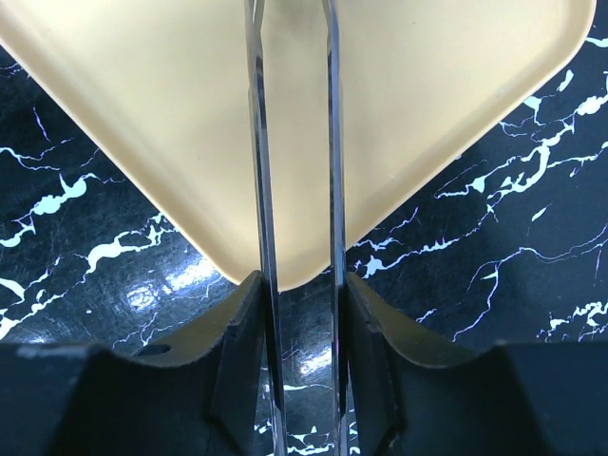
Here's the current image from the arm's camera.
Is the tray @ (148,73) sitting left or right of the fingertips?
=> Left
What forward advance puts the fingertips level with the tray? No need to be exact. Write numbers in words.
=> Eight centimetres
